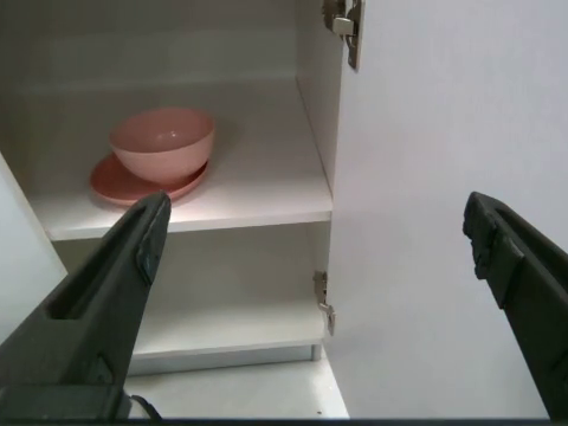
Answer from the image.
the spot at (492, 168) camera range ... 0.20 metres
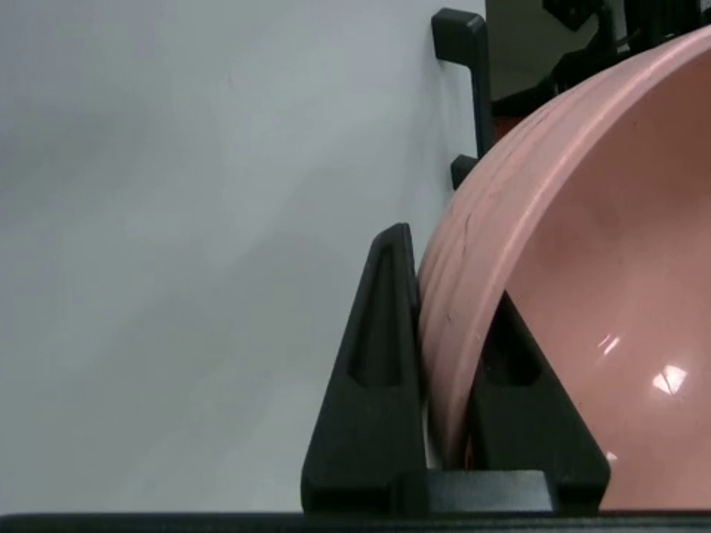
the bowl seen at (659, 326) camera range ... 0.15 metres
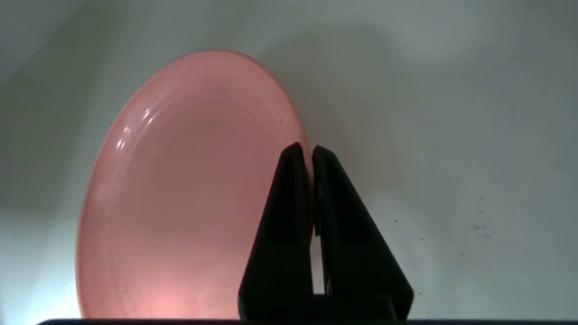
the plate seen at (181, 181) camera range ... 0.17 metres
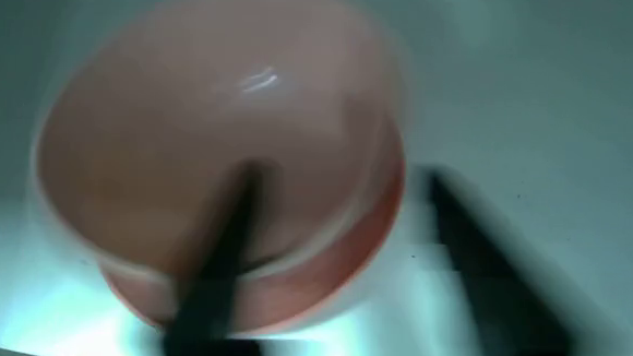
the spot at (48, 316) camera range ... 0.18 metres
